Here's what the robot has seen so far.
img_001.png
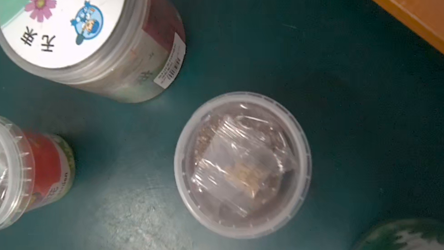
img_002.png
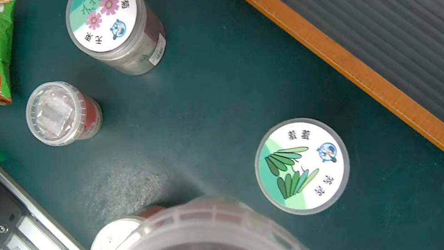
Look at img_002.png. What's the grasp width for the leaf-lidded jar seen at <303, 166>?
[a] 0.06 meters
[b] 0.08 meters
[b] 0.08 meters
